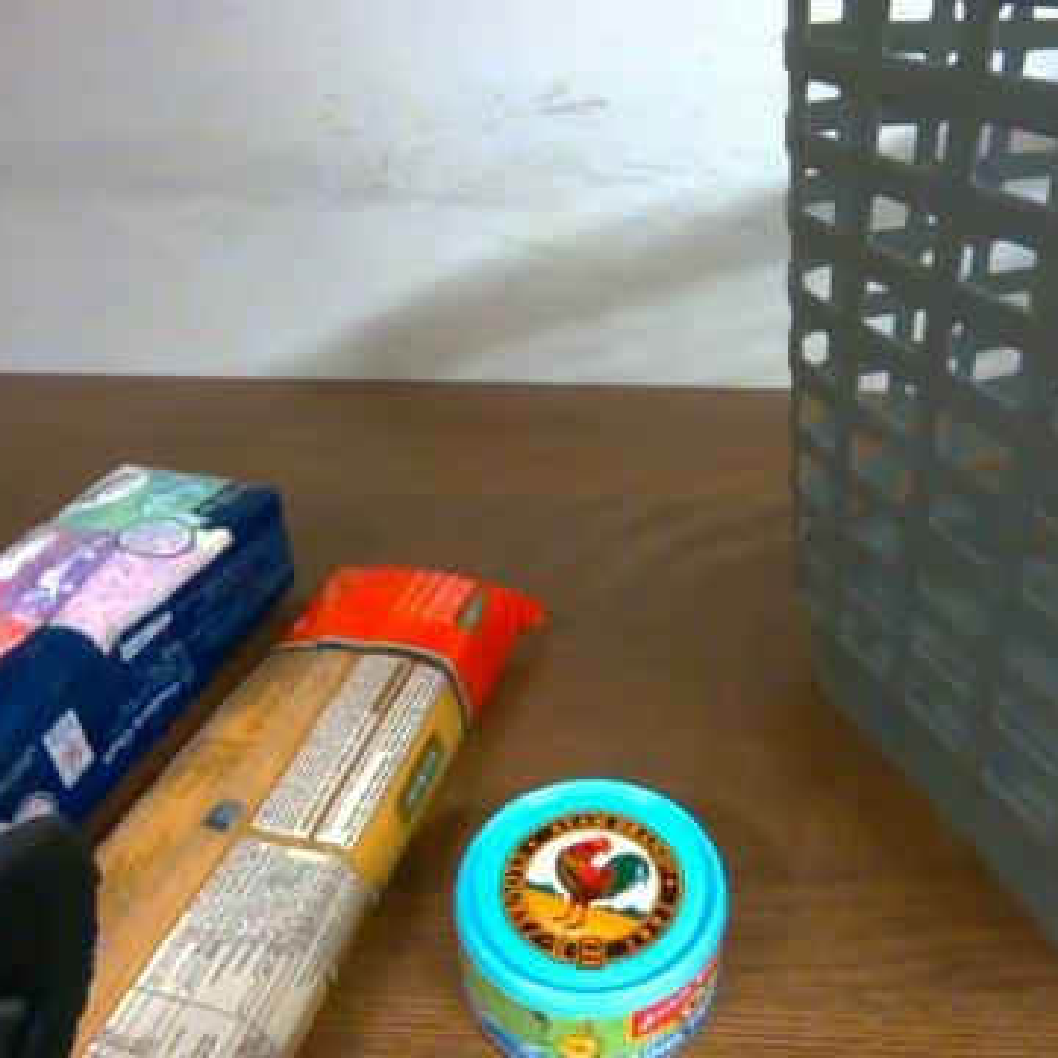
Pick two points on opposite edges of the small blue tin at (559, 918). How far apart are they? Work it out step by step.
True size: about 6.9 cm
Edges: (456, 918), (724, 918)
Apparent size = 724 - 456 = 268 px
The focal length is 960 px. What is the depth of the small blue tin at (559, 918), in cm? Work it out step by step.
Depth = focal length * true size / apparent size = 960 * 6.9 / 268 = 24.7 cm
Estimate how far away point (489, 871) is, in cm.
25.9
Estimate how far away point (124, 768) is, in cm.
32.1
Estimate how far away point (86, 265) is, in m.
0.595
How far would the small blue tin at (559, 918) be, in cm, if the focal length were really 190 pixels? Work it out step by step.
Depth = focal length * true size / apparent size = 190 * 6.9 / 268 = 4.9 cm
